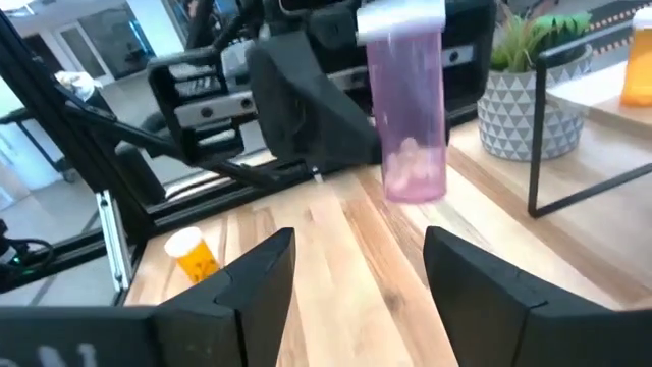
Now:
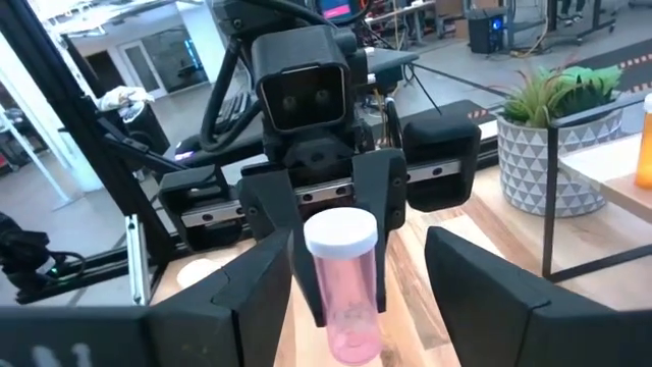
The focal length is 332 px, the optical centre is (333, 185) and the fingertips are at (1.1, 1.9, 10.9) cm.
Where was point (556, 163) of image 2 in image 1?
[544, 96]
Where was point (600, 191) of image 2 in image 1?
[589, 115]
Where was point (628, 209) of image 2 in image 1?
[616, 127]
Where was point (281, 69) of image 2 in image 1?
out of view
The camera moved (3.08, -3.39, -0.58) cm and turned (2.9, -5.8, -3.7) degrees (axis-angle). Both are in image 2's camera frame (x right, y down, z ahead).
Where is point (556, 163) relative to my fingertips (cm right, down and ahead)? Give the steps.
Same point in image 1: (544, 96)
Lens distortion: small
Without the rotation = (544, 96) rotated by (-2.9, 5.8, 3.7) degrees = (597, 124)
Shift in x = 597 − 556 = 41 px
Pixels from centre = 597 − 333 = 264 px
Depth = (focal length × move right − pixels from centre × move ahead) ÷ shift = (332 × 3.08 − 264 × (-0.58)) ÷ 41 = (1022.56 − (-153.12)) ÷ 41 = 1175.68 ÷ 41 = 28.7 cm
Right of the camera ≈ 19.5 cm
Down from the camera ≈ -1.9 cm
Offset = (right, down, depth) − fingertips = (19.5, -1.9, 28.7) − (1.1, 1.9, 10.9) = (18.4, -3.8, 17.8) cm
Between the fingers? no
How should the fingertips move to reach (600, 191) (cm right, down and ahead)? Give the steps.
Same point in image 1: (589, 115)
Lens distortion: small
Without the rotation = (589, 115) rotated by (-2.9, 5.8, 3.7) degrees = (649, 146)
Shift in x = 649 − 600 = 49 px
Pixels from centre = 649 − 333 = 316 px
Depth = (focal length × move right − pixels from centre × move ahead) ÷ shift = (332 × 3.08 − 316 × (-0.58)) ÷ 49 = (1022.56 − (-183.28)) ÷ 49 = 1205.84 ÷ 49 = 24.6 cm
Right of the camera ≈ 20.0 cm
Down from the camera ≈ 0.4 cm
Offset = (right, down, depth) − fingertips = (20.0, 0.4, 24.6) − (1.1, 1.9, 10.9) = (18.9, -1.5, 13.7) cm
Between the fingers? no
